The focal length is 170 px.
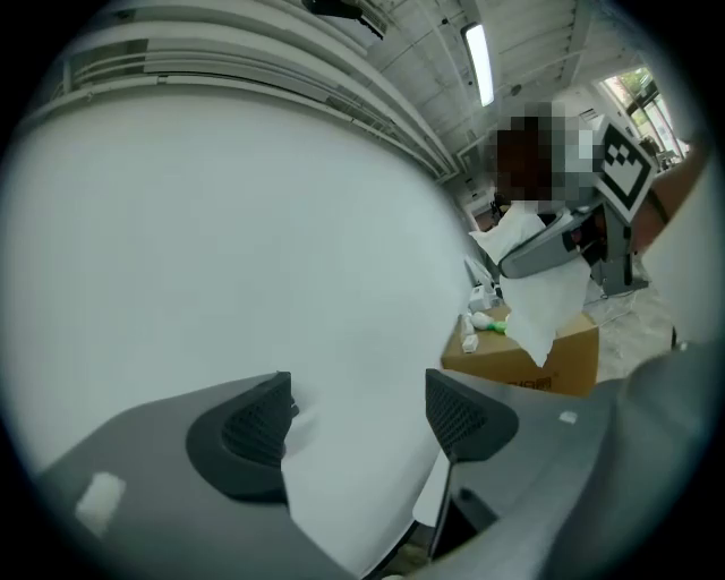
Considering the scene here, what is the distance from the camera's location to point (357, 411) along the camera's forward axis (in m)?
0.49

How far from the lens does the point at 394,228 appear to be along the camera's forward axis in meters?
1.04

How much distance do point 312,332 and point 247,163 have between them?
2.112ft

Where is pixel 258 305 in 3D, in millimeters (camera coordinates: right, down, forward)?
(-269, 47, 401)

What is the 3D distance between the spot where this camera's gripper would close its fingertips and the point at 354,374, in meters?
0.49

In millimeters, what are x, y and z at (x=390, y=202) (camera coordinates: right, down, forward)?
(193, -601, 1130)

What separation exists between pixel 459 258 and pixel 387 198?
1453 mm

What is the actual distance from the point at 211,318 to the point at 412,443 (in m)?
0.91

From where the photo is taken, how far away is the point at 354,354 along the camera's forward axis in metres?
0.56

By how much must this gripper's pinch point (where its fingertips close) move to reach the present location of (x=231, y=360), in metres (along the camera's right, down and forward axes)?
(-0.309, 0.116, 0.208)

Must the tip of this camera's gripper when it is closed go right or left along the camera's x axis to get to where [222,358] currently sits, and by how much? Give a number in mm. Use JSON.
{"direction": "left", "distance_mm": 325}

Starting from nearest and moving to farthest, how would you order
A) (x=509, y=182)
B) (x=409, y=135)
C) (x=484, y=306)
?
(x=484, y=306) < (x=409, y=135) < (x=509, y=182)

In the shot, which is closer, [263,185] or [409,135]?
[263,185]

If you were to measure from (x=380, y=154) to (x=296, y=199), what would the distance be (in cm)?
127.4

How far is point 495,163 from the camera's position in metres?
2.93

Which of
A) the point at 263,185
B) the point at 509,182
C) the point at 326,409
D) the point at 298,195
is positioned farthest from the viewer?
the point at 509,182

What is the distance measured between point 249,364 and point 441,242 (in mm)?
1831

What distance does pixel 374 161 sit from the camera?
121.7 centimetres

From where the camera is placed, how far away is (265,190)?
0.50m

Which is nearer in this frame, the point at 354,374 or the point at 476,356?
the point at 354,374

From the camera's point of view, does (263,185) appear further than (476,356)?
No

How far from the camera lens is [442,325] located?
1.09m

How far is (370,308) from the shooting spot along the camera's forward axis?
0.68 m

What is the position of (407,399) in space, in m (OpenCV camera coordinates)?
(0.196, 0.498, 0.665)

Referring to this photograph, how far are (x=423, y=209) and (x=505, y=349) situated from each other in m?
1.46

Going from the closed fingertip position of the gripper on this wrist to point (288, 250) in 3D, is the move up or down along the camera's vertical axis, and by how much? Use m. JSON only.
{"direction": "up", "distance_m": 0.167}

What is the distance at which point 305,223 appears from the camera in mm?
579
